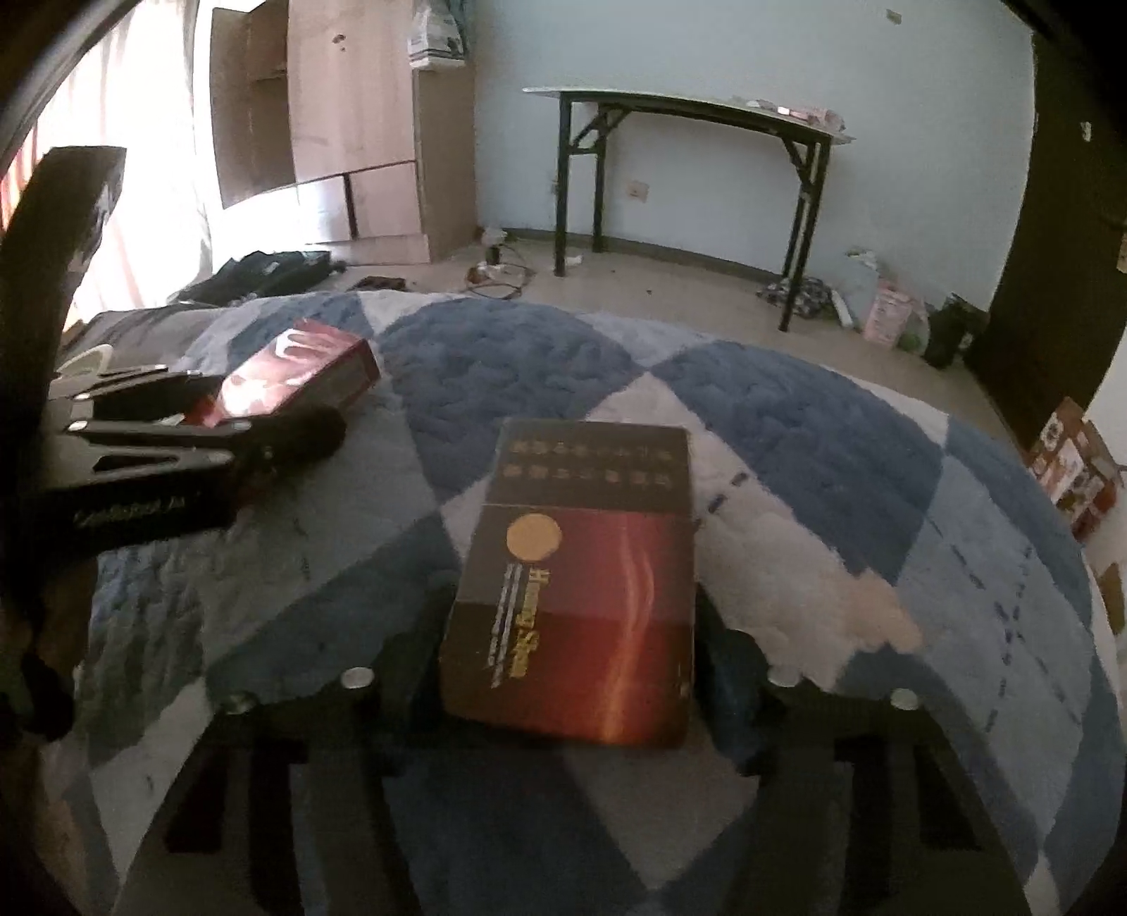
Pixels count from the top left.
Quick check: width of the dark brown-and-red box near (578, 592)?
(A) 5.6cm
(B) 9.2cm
A
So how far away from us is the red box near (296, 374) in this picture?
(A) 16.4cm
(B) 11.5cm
A
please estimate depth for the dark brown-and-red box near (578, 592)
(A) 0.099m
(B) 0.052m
A
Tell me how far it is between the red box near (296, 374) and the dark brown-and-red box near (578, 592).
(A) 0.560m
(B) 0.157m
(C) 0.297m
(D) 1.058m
B
